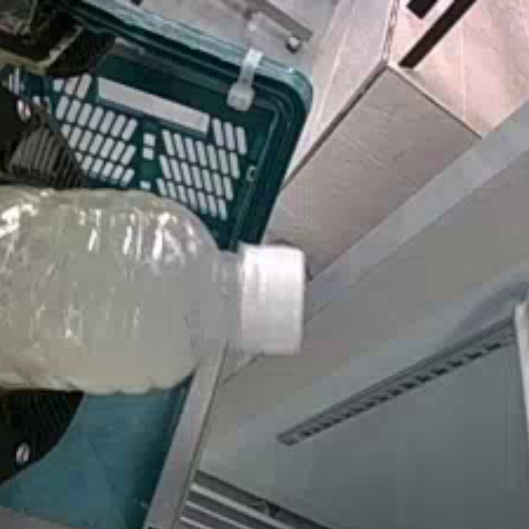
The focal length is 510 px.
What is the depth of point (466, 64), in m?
1.160
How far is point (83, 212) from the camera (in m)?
0.149
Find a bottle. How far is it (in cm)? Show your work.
Location: (5, 288)
Edges: (61, 388), (69, 190)
Size in pixels = sqrt((69 - 61)^2 + (388 - 190)^2) = 198 px
True size ≈ 5.8 cm
Distance = focal length * true size / size in pixels = 510 * 5.8 / 198 = 14.9 cm
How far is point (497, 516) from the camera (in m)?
0.481
